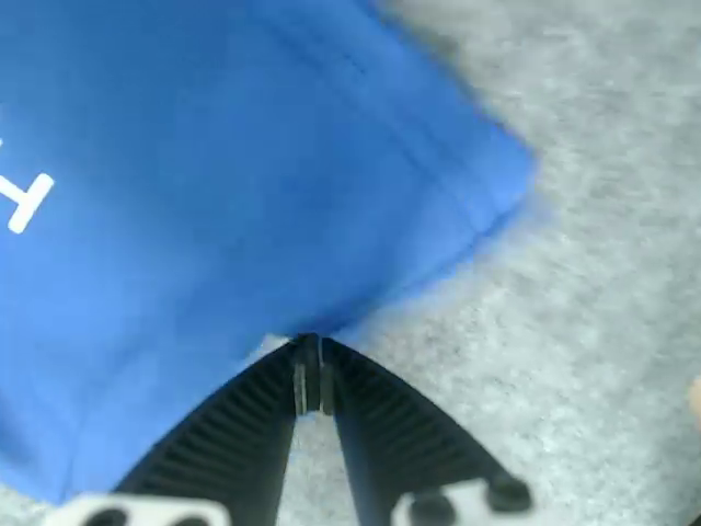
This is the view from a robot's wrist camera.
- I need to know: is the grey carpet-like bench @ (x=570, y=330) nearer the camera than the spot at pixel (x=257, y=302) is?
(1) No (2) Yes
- 1
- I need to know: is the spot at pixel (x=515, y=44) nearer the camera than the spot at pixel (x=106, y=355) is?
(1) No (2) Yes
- 2
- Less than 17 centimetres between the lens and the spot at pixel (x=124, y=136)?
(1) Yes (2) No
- 1
